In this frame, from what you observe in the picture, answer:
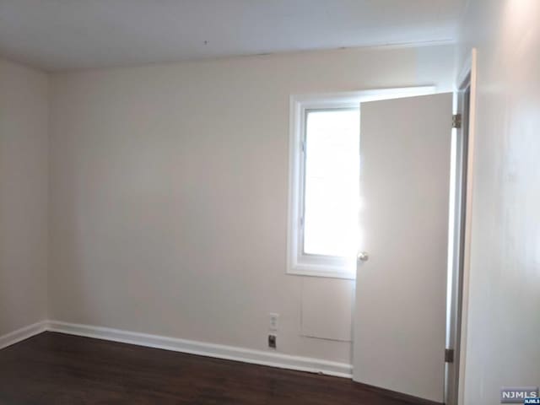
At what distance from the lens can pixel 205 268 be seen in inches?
121

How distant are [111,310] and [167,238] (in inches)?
35.0

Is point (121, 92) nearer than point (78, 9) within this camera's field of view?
No

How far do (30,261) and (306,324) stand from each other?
2.57 metres

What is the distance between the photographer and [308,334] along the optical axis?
283cm

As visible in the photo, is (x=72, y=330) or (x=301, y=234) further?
(x=72, y=330)

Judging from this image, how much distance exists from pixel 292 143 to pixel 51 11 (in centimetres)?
174

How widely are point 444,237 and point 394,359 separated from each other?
897 millimetres

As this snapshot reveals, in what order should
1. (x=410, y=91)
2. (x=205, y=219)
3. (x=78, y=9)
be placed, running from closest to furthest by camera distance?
(x=78, y=9), (x=410, y=91), (x=205, y=219)

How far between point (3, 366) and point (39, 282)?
2.76 ft

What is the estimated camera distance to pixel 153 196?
3.19m

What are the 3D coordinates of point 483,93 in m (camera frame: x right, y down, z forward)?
(0.91, -0.47, 1.57)

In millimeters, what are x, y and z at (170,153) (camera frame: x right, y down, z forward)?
(-850, -420, 3125)

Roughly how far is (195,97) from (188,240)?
47.1 inches

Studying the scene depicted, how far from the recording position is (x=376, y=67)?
263 cm

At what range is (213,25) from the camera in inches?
92.3

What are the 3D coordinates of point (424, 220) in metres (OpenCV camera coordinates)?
(1.01, 0.12, 2.40)

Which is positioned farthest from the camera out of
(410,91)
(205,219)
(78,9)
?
(205,219)

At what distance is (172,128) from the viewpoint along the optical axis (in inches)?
122

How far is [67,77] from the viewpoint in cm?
340

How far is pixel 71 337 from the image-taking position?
11.0 ft

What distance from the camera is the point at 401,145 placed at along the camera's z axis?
2436mm
